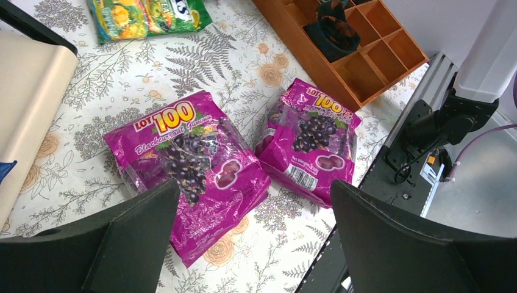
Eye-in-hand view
Question: Which side of the fingers is the orange-brown compartment tray at (x=366, y=67) on, and how far over?
1) 19.9 cm left
2) 19.9 cm right
Answer: 2

Question: how far do the fingers have to go forward to get to the orange-brown compartment tray at (x=366, y=67)
1) 23.1 cm
2) 34.7 cm
3) 78.4 cm
4) 52.1 cm
Answer: 2

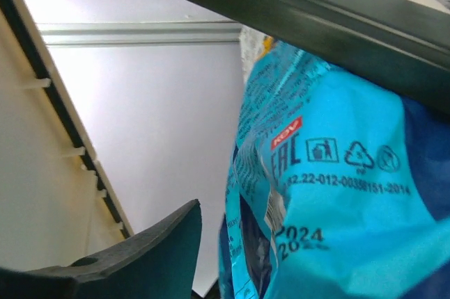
Question: Which side of the fingers is the blue bag at (x=349, y=209) on, and how far over?
1) 2.1 cm right
2) 2.1 cm left
Answer: 1

